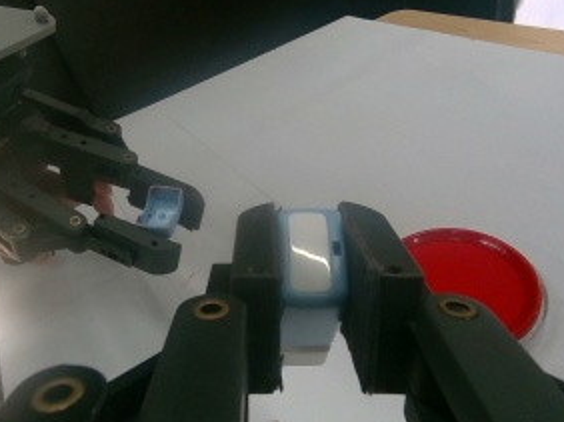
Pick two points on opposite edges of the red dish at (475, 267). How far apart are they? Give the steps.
Physical size ≈ 6.9 cm
Opposite edges: (413, 236), (543, 307)
Size in the image = √((543 - 413)² + (307 - 236)²) = 148 px
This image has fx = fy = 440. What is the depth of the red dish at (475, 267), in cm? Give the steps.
Depth = focal length × physical size / size in the image = 440 × 6.9 / 148 = 20.5 cm
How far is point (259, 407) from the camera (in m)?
0.20
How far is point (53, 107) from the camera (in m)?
0.22
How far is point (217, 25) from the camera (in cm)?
114.1
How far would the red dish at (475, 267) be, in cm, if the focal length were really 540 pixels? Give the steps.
Depth = focal length × physical size / size in the image = 540 × 6.9 / 148 = 25.2 cm
